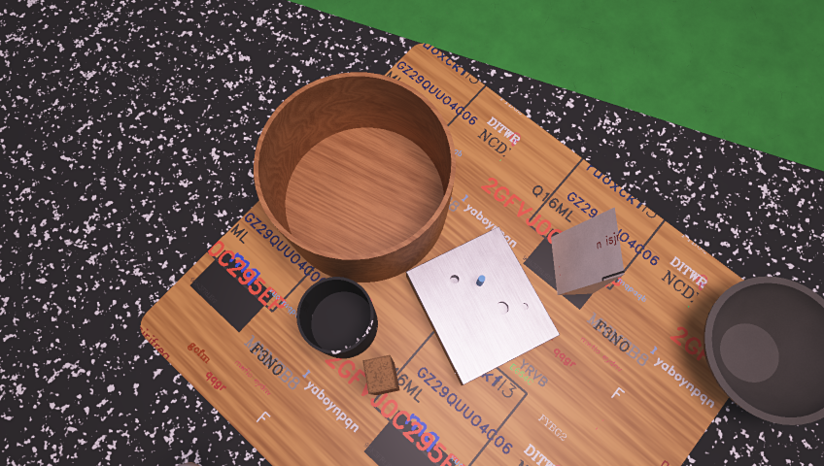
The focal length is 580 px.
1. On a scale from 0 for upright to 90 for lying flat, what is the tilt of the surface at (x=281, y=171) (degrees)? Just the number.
1
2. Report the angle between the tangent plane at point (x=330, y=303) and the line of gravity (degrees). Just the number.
90
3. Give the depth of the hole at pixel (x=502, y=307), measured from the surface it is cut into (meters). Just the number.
0.006
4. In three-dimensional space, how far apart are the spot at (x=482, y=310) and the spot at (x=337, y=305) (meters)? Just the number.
0.097
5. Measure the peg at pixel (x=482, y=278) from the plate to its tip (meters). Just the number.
0.015
